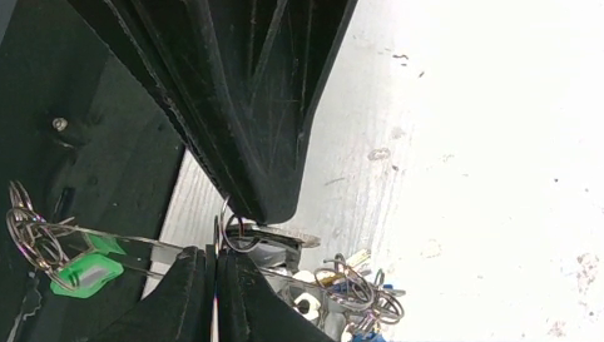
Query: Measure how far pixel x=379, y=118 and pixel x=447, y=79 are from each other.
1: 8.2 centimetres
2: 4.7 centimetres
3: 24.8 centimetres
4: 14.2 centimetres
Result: 2
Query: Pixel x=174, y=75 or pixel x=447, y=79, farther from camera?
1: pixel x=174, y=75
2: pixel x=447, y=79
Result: 2
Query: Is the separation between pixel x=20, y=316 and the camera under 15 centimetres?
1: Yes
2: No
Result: 2
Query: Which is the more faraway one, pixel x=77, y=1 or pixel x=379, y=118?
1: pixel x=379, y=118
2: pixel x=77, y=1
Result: 1
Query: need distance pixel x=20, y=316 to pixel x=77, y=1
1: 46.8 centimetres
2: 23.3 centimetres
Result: 2
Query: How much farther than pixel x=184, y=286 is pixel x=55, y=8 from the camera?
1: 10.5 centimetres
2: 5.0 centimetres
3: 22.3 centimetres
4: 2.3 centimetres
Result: 3
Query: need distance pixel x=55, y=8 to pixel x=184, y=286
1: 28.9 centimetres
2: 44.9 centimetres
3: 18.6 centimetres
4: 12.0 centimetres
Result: 1
